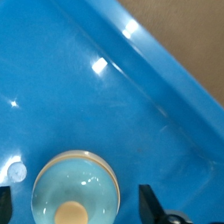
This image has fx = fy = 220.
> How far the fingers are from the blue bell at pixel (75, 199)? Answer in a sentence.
Measured at the fingertips, my distance to the blue bell at pixel (75, 199) is 2.8 centimetres.
